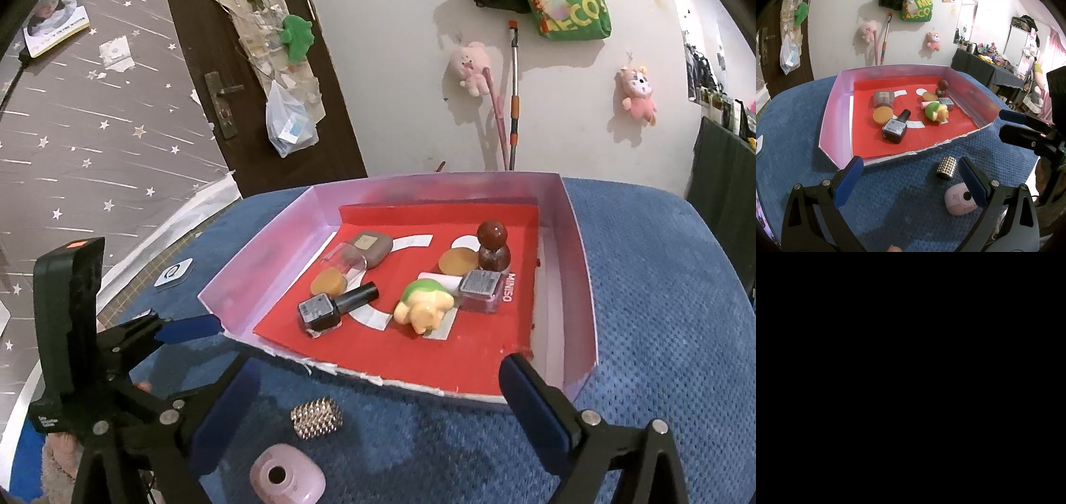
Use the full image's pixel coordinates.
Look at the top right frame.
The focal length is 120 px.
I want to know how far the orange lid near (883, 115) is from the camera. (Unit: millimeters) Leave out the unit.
212

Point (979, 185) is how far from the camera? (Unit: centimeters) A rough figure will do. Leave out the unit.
7

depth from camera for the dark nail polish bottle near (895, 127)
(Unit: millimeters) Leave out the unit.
190

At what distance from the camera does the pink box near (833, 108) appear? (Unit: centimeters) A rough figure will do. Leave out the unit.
17

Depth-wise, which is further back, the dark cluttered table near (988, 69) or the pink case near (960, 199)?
dark cluttered table

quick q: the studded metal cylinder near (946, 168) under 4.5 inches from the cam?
Nope.

